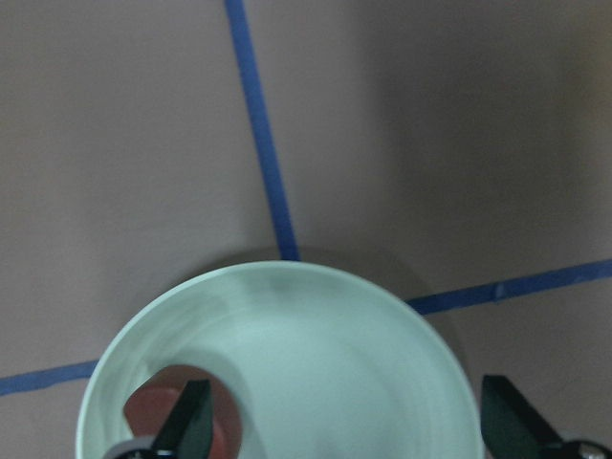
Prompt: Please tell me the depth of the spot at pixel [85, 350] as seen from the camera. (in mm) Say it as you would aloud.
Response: Two hundred thirty-nine millimetres

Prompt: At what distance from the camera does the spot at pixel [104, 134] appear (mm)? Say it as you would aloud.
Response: Two hundred thirty-three millimetres

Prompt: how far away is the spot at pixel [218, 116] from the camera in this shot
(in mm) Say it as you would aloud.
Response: Two hundred thirty-four millimetres

